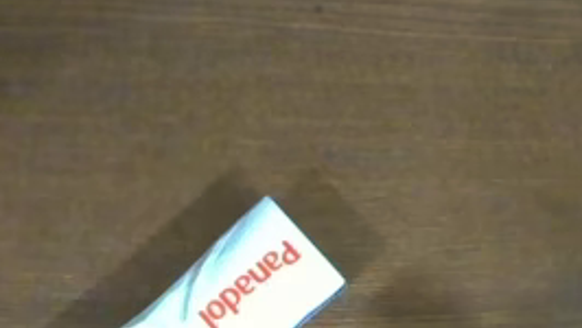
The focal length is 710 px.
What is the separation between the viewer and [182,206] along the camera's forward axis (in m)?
0.34

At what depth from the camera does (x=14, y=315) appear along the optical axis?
0.33 m

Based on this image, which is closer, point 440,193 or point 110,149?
point 440,193

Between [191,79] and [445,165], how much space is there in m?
0.13

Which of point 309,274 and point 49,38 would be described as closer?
point 309,274

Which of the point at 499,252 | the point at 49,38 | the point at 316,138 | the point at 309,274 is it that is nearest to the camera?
the point at 309,274

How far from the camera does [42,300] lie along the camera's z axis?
0.34 m

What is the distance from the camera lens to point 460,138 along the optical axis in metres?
0.34

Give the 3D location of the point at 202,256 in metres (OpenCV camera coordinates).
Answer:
(-0.036, 0.039, 0.306)

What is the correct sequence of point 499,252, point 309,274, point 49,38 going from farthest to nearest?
point 49,38
point 499,252
point 309,274

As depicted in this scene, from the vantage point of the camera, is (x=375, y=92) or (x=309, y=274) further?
(x=375, y=92)

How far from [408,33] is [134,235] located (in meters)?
0.16

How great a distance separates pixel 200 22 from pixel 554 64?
6.89 inches

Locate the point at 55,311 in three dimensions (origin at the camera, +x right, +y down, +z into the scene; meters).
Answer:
(-0.103, 0.067, 0.333)

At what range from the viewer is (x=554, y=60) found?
13.54 inches

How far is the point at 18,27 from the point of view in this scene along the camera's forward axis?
14.80 inches

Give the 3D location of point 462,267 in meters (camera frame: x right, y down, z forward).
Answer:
(0.079, 0.048, 0.319)

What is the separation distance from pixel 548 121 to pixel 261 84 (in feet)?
0.46

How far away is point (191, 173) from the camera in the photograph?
34.5 cm

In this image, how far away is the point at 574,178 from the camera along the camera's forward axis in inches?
12.80

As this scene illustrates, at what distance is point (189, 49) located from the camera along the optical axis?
0.36m

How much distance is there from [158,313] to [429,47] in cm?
17.9

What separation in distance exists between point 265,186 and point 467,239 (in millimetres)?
97
